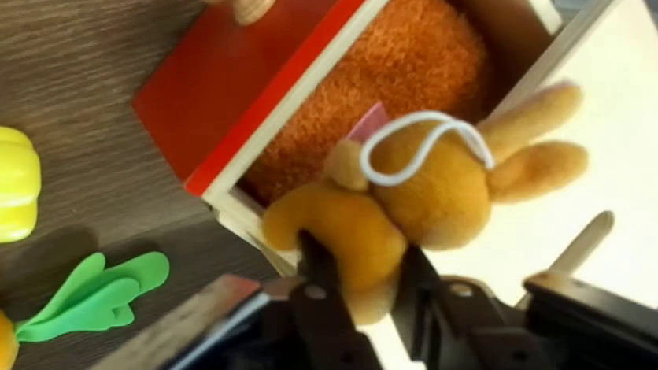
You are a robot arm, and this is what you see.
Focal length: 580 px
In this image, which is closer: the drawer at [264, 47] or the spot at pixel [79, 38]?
drawer at [264, 47]

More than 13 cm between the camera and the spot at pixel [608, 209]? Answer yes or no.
Yes

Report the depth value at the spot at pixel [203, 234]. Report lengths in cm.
28.7

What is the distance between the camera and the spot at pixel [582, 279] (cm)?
24.4

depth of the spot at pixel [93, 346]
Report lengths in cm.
28.3

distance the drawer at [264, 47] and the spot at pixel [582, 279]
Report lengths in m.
0.159

